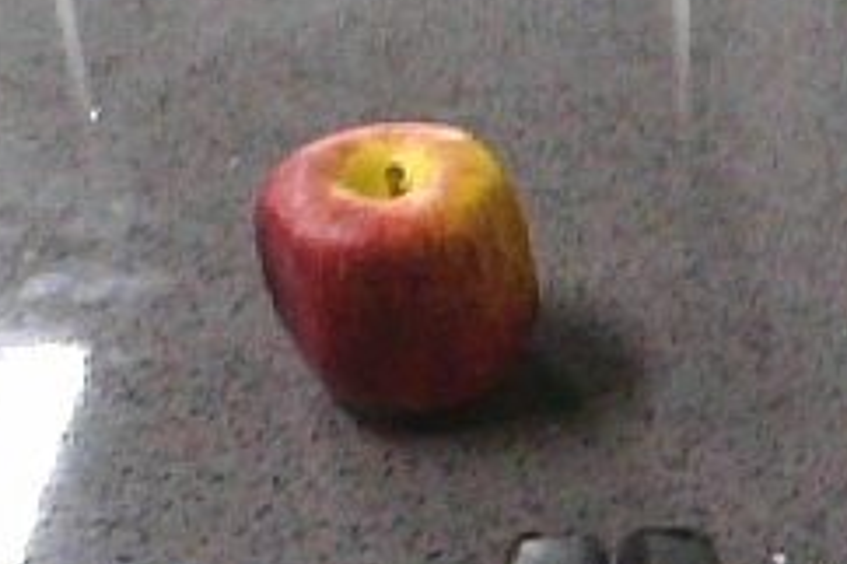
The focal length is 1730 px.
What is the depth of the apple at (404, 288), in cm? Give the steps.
Actual size ≈ 7.6 cm
Endpoints: (364, 126), (435, 411)
Size in the image = √((435 − 364)² + (411 − 126)²) = 294 px
Distance = focal length × actual size ÷ size in the image = 1730 × 7.6 ÷ 294 = 44.7 cm
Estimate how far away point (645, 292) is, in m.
0.487
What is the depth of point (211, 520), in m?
0.410
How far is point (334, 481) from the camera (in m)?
0.419
